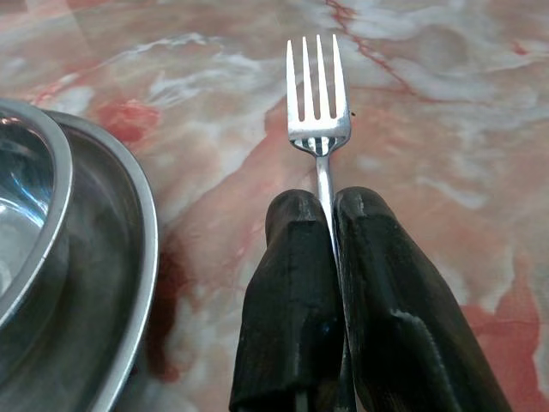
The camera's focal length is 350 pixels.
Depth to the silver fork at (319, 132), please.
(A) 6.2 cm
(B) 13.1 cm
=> (B) 13.1 cm
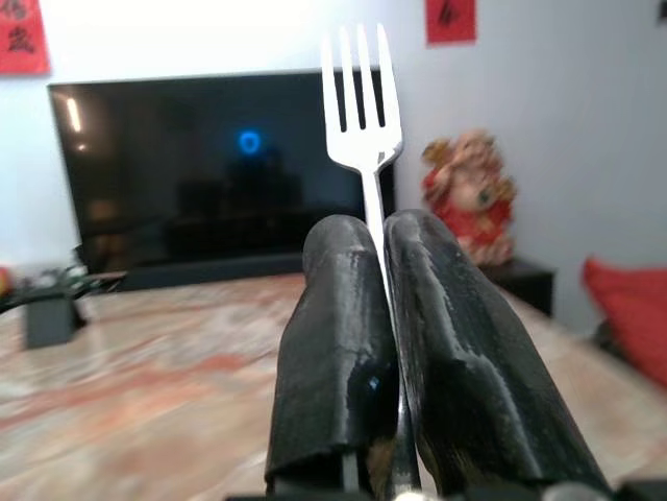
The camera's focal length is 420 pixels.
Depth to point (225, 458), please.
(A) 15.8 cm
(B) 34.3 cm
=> (B) 34.3 cm
